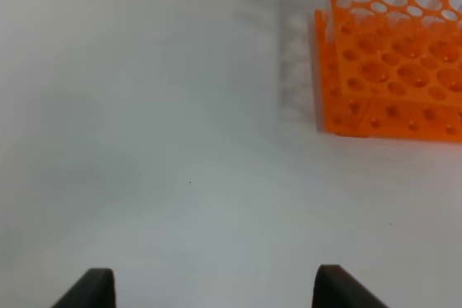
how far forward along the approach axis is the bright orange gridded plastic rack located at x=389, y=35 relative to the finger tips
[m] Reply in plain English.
Only counting the approach direction, the bright orange gridded plastic rack located at x=389, y=35 is forward of the fingertip plane by 0.389 m.
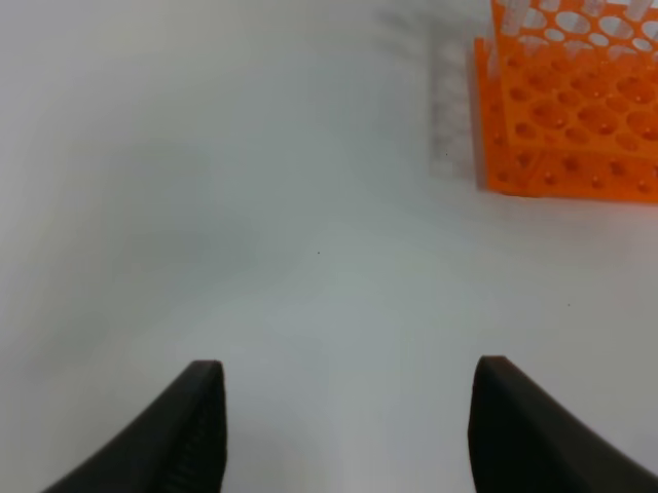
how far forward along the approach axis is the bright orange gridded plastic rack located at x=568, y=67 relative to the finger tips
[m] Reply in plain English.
Only counting the approach direction, the bright orange gridded plastic rack located at x=568, y=67 is forward of the fingertip plane by 0.391 m.
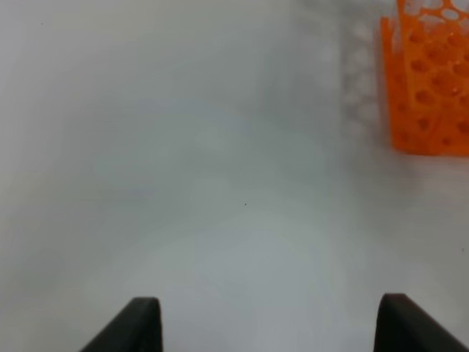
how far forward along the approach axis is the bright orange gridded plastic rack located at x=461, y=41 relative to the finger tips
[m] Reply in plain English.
Only counting the approach direction, the bright orange gridded plastic rack located at x=461, y=41 is forward of the fingertip plane by 0.391 m.
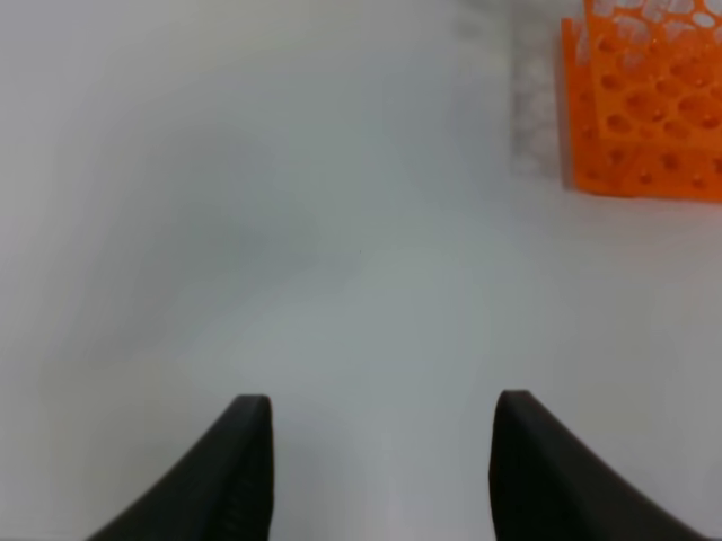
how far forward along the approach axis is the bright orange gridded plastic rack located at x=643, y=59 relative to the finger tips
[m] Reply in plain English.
Only counting the approach direction, the bright orange gridded plastic rack located at x=643, y=59 is forward of the fingertip plane by 0.375 m.
